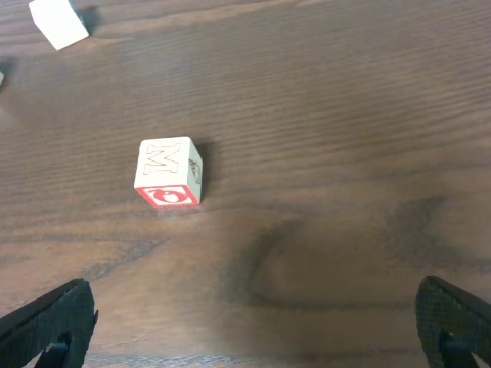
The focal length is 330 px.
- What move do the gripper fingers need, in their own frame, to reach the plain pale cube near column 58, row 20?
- left by 15.8 cm, up by 8.0 cm and forward by 22.7 cm
